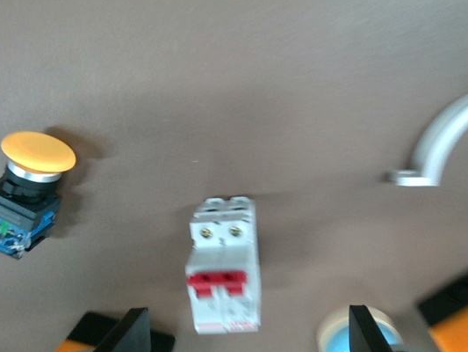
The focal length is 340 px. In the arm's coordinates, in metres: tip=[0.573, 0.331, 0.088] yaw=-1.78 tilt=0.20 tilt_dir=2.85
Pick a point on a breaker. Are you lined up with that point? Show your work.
Breaker: at (223, 276)
Where the gripper would land: (252, 280)
Offset right in the image ~ -0.015 m
Offset up in the image ~ 0.005 m
Image right, in the arm's axes = (cos(yaw), sin(yaw)) = (cos(-1.78), sin(-1.78)) = (-0.208, -0.978)
Image up, in the arm's axes = (-sin(yaw), cos(yaw)) = (0.978, -0.208)
Move = offset right * image right + offset up * image up = -0.015 * (-0.208, -0.978) + 0.005 * (0.978, -0.208) = (0.008, 0.014) m
Goal = tip + move = (0.573, 0.331) + (0.008, 0.014) = (0.581, 0.345) m
Distance to move = sqrt(0.008**2 + 0.014**2) = 0.016 m
Lined up (within 0.02 m)? 0.016 < 0.02, so yes
